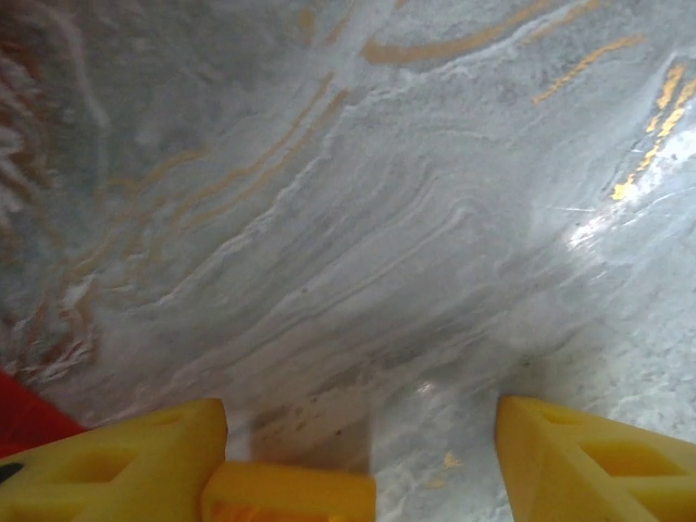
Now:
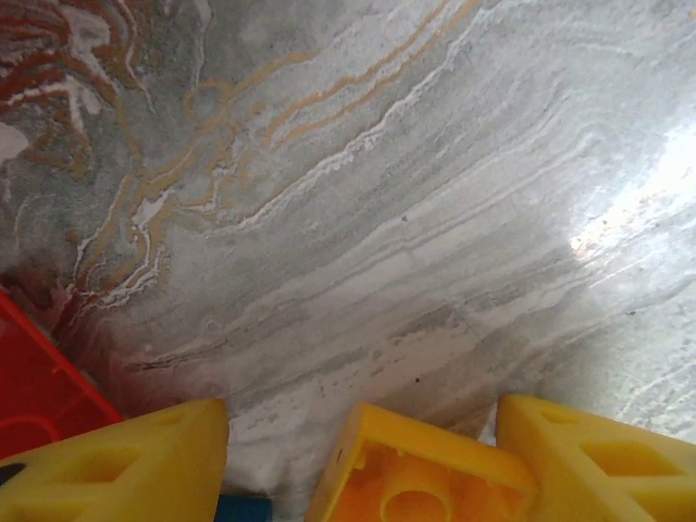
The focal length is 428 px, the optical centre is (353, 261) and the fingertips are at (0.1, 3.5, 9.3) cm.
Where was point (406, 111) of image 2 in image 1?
[292, 196]
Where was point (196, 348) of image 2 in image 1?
[133, 413]
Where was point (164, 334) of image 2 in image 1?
[103, 401]
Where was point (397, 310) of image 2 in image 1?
[310, 371]
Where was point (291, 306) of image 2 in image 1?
[214, 371]
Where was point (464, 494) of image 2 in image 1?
out of view
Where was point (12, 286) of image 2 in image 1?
out of view
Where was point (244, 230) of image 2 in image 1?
[162, 306]
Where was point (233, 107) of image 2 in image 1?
[139, 200]
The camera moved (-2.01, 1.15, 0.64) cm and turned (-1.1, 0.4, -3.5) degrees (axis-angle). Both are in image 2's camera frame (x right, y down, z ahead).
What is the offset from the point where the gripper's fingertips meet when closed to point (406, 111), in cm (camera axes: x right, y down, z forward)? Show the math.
In image 1: (292, 196)
Lens distortion: small
Corrected for the turn = (292, 196) rotated by (1.1, -0.4, 3.5) degrees = (293, 184)
Disparity in x = 293 - 406 = -113 px
Pixels from centre = 293 - 353 = -60 px
Depth = (focal length × move right - pixels from centre × move ahead) / disparity = (428 × (-2.01) - (-60) × 0.64) / (-113) = (-860.28 - (-38.4)) / (-113) = -821.88 / (-113) = 7.3 cm
Right of the camera = (x - centre x) × depth / focal length = (406 - 353) × 7.3 / 428 = 0.9 cm
Down from the camera = (y - centre y) × depth / focal length = (111 - 261) × 7.3 / 428 = -2.6 cm
Offset = (right, down, depth) - fingertips = (0.9, -2.6, 7.3) - (0.1, 3.5, 9.3) = (0.8, -6.1, -2.0) cm
Would closing now pinch that exact spot? no
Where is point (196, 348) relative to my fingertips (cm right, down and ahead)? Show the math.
In image 1: (133, 413)
Lens distortion: small
Corrected for the turn = (133, 413) rotated by (1.1, -0.4, 3.5) degrees = (122, 391)
Disparity in x = 122 - 196 = -74 px
Pixels from centre = 122 - 353 = -231 px
Depth = (focal length × move right - pixels from centre × move ahead) / disparity = (428 × (-2.01) - (-231) × 0.64) / (-74) = (-860.28 - (-147.84)) / (-74) = -712.44 / (-74) = 9.6 cm
Right of the camera = (x - centre x) × depth / focal length = (196 - 353) × 9.6 / 428 = -3.5 cm
Down from the camera = (y - centre y) × depth / focal length = (348 - 261) × 9.6 / 428 = 2.0 cm
Offset = (right, down, depth) - fingertips = (-3.5, 2.0, 9.6) - (0.1, 3.5, 9.3) = (-3.6, -1.5, 0.3) cm
Would closing now pinch that exact spot? maybe
